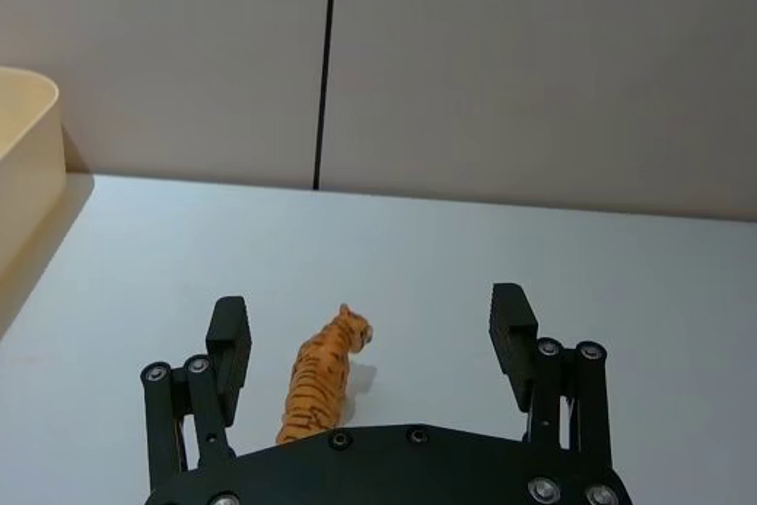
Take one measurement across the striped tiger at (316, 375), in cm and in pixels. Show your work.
Real size ≈ 2.6 cm
Edge pixels: (291, 367), (345, 385)
Size in pixels = sqrt((345 - 291)^2 + (385 - 367)^2) = 57 px
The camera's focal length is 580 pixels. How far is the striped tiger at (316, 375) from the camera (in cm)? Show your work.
Distance from the camera = focal length * real size / size in pixels = 580 * 2.6 / 57 = 26.5 cm
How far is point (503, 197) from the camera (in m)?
0.48
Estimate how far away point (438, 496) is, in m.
0.10
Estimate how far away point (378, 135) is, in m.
0.45
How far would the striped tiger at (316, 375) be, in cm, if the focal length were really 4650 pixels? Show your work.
Distance from the camera = focal length * real size / size in pixels = 4650 * 2.6 / 57 = 212.1 cm
